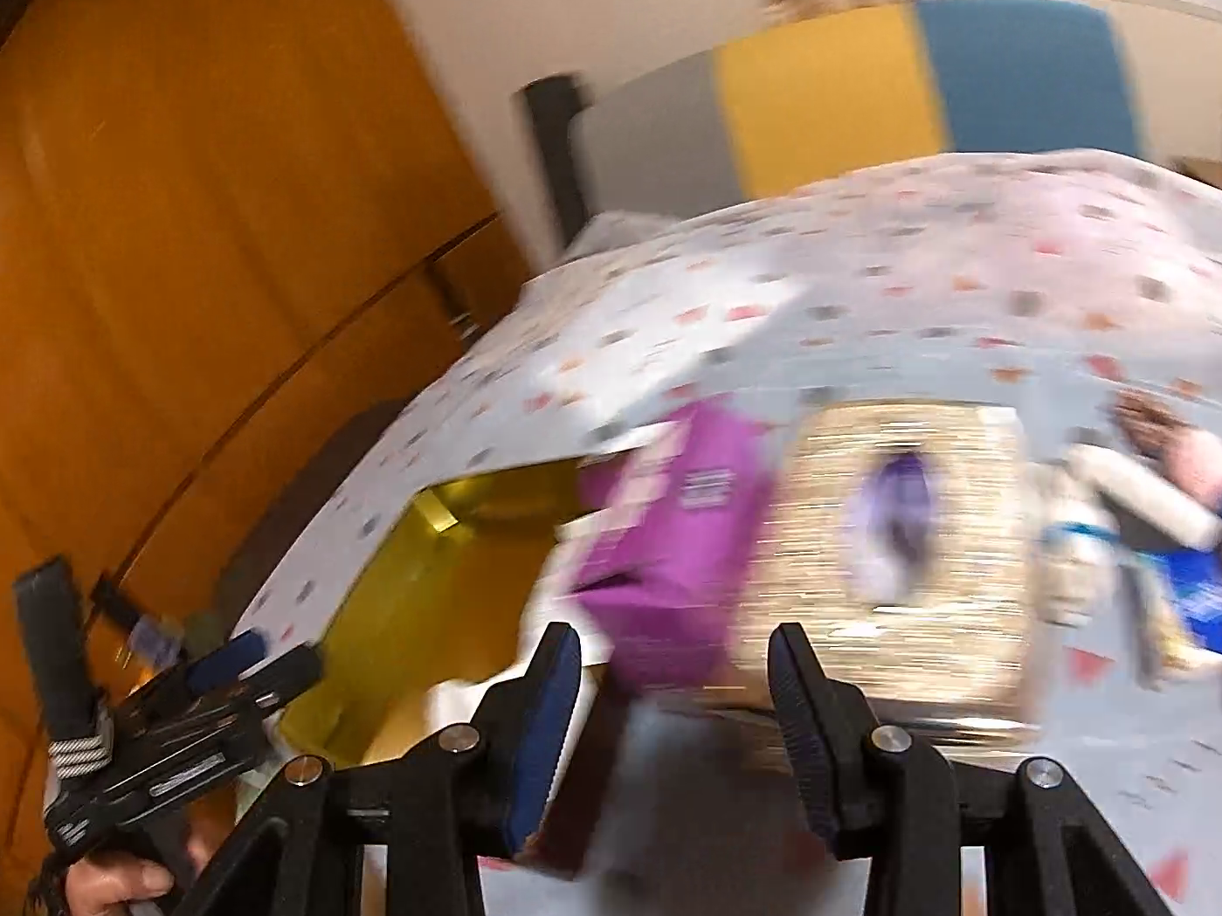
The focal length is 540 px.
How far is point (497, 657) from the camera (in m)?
0.362
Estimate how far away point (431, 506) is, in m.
0.492
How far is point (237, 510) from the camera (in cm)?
86.4
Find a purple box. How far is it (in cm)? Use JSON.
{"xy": [663, 574], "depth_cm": 19.6}
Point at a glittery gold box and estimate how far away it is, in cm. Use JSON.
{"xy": [944, 660], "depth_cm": 15.7}
